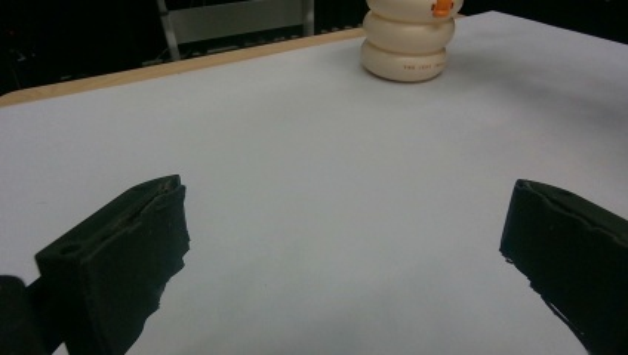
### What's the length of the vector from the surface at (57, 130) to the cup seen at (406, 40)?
352 mm

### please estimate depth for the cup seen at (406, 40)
339 mm

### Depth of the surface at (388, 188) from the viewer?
237 mm

